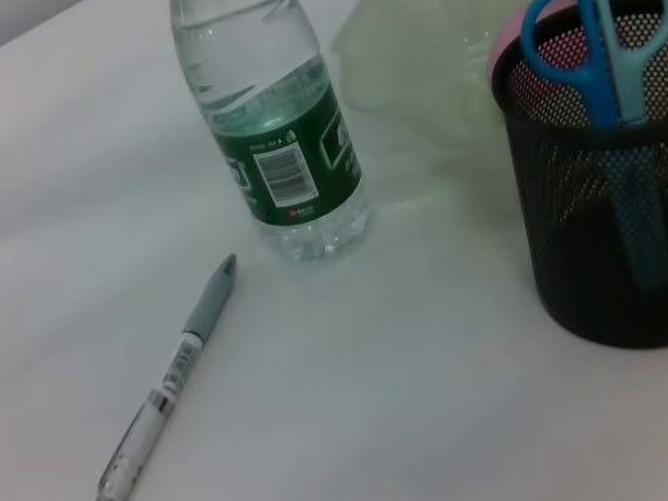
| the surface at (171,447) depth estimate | 0.328 meters |
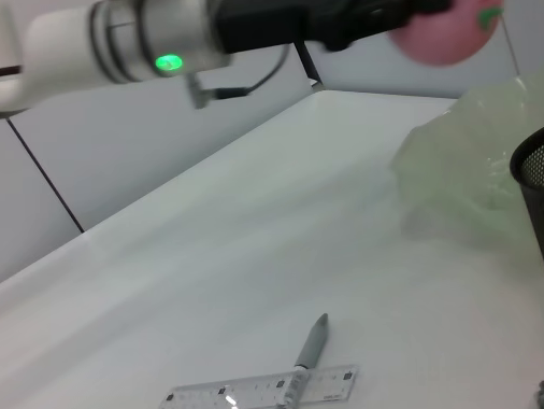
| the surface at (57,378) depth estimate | 0.559 meters |
